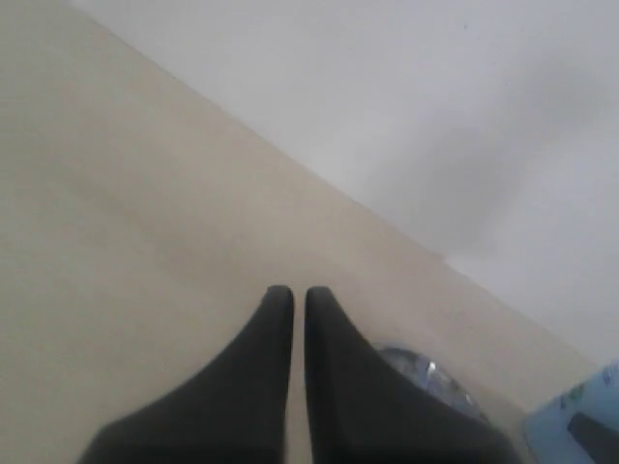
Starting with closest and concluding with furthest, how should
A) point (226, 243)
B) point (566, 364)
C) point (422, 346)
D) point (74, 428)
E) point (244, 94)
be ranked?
point (74, 428)
point (226, 243)
point (422, 346)
point (244, 94)
point (566, 364)

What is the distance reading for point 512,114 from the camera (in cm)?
63.0

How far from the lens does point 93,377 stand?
0.939 feet

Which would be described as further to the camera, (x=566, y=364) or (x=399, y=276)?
(x=566, y=364)

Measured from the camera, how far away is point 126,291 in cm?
34.7

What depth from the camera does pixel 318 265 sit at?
53.6 cm

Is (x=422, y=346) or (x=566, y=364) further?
(x=566, y=364)

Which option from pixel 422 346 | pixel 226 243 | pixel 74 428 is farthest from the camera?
pixel 422 346

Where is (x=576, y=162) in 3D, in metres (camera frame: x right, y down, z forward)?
(0.371, -0.065, 0.663)

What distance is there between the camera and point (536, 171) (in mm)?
675

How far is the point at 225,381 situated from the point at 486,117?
632 mm

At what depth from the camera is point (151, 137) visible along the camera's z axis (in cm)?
51.7

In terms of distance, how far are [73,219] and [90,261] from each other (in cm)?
4.1

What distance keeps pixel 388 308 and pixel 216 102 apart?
0.356 meters

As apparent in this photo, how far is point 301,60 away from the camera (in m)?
0.611

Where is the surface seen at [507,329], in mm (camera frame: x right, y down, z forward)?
(308, 183, 740)

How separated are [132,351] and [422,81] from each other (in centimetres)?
47.4

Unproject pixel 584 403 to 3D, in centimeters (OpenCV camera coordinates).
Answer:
(24.5, 17.1, 42.4)

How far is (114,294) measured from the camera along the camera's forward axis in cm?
33.9

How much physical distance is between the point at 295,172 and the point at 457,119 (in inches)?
9.14

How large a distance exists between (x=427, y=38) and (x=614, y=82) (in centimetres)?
24.0

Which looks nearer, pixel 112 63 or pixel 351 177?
pixel 112 63

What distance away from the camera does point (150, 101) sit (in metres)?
0.574
